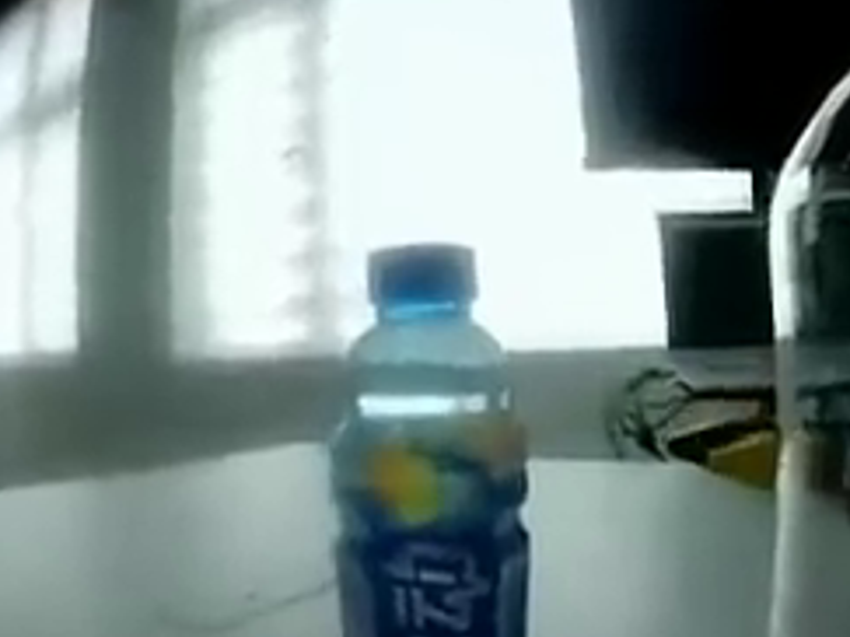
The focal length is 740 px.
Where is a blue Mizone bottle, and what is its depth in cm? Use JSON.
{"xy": [431, 575], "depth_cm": 23.8}
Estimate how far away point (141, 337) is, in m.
2.41
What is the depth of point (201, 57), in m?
2.29
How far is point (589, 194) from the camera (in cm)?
156.5
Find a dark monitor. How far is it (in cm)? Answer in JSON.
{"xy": [722, 61], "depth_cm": 104.3}
